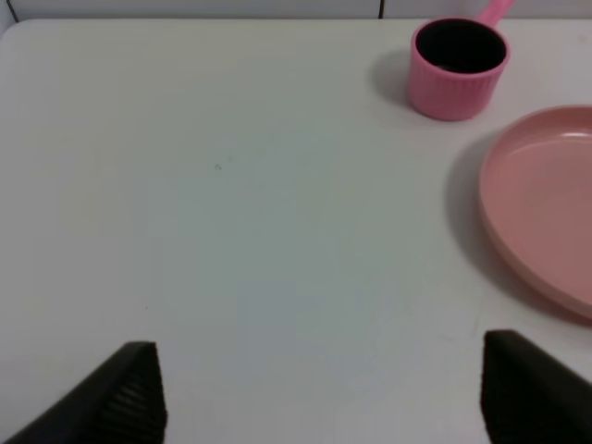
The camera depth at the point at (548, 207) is 471 mm.
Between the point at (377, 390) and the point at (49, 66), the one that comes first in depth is the point at (377, 390).
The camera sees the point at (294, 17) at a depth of 660 mm.
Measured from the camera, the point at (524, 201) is 474 mm away.
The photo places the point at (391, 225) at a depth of 458 mm.
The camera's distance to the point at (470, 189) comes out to 489 mm.
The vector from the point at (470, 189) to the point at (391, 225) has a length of 85 mm.
